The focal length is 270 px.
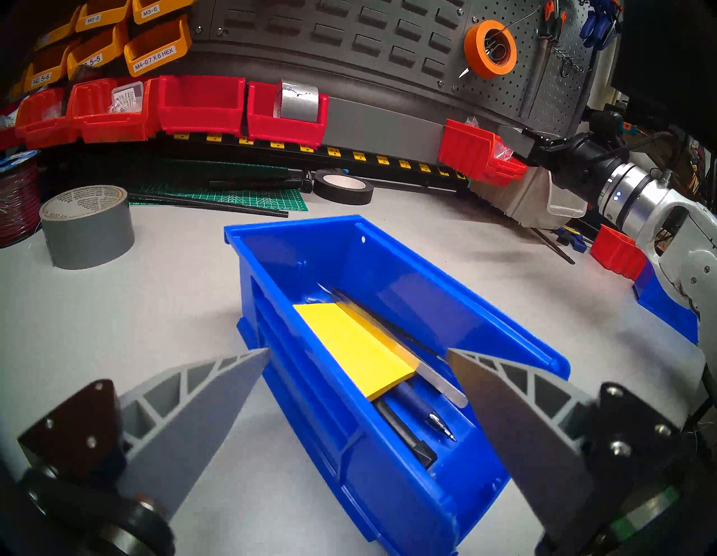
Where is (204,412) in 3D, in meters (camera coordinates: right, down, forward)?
(-0.043, 0.038, 0.071)

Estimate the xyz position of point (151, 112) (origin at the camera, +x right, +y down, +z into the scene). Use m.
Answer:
(-0.238, -0.192, 0.263)

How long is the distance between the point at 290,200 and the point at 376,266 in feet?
0.895

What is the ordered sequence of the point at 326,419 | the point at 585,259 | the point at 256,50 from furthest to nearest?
1. the point at 585,259
2. the point at 256,50
3. the point at 326,419

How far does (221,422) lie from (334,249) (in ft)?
0.502

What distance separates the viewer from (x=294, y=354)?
0.397 ft

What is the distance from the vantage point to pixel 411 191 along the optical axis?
64.2 cm

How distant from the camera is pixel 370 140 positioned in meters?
0.511

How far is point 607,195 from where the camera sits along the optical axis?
26.1 cm

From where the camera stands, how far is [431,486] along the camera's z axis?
0.220 ft

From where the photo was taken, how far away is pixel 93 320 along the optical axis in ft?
0.535

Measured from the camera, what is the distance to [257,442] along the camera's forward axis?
134 millimetres

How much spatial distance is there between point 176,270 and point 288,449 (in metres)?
0.184

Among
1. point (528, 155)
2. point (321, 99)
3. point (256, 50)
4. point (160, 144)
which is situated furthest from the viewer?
point (160, 144)

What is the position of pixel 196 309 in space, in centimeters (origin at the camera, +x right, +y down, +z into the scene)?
(-12.4, 2.3, 19.8)

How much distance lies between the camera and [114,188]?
0.234 m

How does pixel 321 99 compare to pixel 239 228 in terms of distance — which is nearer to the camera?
pixel 239 228

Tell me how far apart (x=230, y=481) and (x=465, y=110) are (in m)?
0.724

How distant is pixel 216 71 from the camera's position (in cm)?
40.0

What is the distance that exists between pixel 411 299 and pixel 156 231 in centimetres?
28.0

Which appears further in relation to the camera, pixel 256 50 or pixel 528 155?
pixel 256 50

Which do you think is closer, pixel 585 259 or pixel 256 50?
pixel 256 50

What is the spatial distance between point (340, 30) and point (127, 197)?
0.433 m
